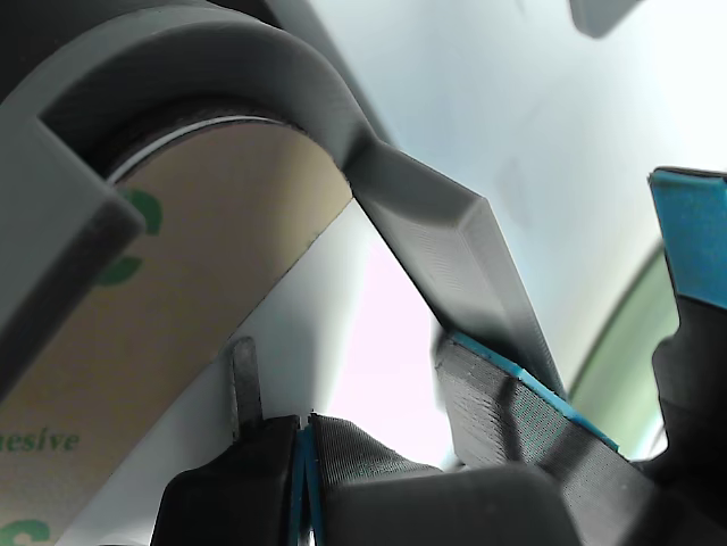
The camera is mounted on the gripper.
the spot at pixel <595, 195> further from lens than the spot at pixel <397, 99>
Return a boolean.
true

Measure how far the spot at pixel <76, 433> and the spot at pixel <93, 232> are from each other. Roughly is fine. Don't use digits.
four centimetres

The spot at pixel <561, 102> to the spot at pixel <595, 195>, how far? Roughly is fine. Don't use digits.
nine centimetres

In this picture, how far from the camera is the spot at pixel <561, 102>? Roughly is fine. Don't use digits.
thirty-five centimetres

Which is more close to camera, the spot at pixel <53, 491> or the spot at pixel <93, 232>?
the spot at pixel <93, 232>

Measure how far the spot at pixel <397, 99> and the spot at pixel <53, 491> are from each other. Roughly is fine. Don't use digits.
twenty-one centimetres

